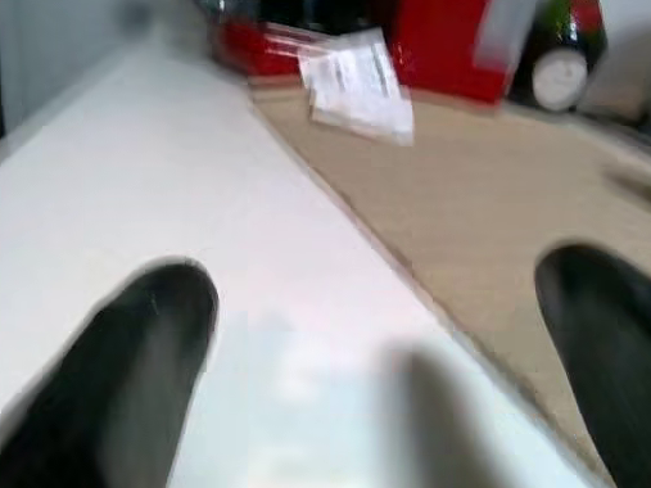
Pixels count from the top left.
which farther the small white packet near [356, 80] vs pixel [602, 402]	small white packet near [356, 80]
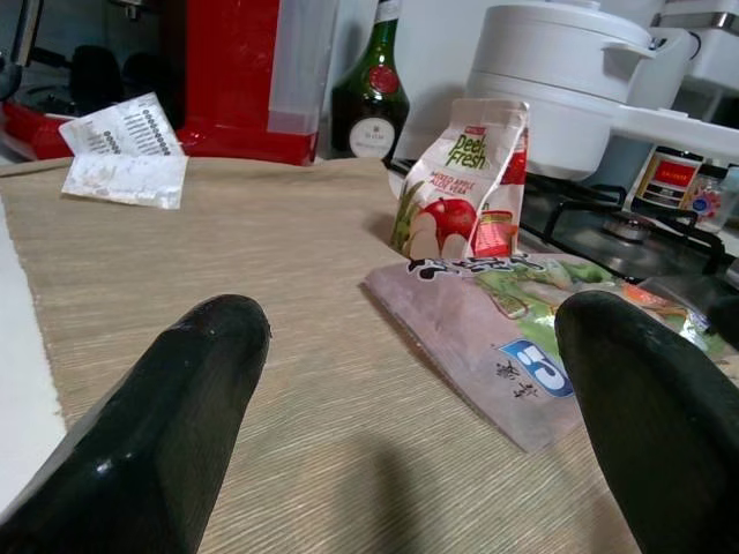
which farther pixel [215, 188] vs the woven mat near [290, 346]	pixel [215, 188]
